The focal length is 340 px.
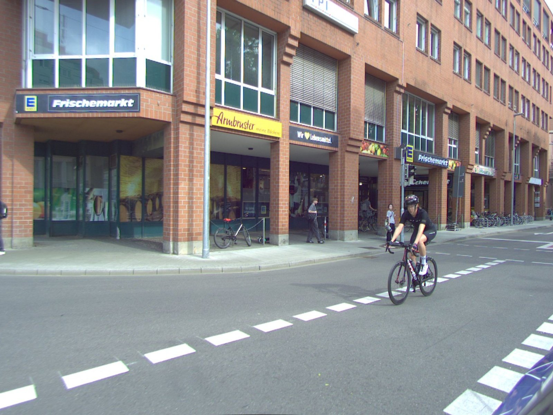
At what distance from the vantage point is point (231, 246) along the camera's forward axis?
1153cm

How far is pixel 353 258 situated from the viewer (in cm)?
1073

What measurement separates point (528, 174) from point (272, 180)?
1251 inches

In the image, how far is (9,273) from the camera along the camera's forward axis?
7220mm

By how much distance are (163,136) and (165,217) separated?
7.46ft

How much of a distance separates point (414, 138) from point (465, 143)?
6.38 metres

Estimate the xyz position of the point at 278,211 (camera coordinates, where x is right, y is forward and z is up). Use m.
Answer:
(0.07, 12.34, -0.15)

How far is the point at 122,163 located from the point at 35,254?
443 centimetres

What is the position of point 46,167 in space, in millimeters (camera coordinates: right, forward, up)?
(-8986, 13003, 1494)

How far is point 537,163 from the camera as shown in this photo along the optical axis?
36.3 meters

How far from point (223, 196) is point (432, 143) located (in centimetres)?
1339

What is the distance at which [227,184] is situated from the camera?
50.7 feet

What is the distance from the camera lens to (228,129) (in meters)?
10.7

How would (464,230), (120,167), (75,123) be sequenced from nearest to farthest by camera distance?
(75,123), (120,167), (464,230)

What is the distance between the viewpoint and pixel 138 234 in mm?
12751

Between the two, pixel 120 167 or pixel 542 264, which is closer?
pixel 542 264

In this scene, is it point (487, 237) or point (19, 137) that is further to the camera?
point (487, 237)

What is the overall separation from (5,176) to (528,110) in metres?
38.9

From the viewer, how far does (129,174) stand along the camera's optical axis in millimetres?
12535

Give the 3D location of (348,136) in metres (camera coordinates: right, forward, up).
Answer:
(2.97, 14.36, 2.82)

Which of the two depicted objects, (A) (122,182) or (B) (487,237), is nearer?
(A) (122,182)

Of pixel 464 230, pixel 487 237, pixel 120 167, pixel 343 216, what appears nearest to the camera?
pixel 120 167

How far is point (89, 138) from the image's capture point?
39.8ft
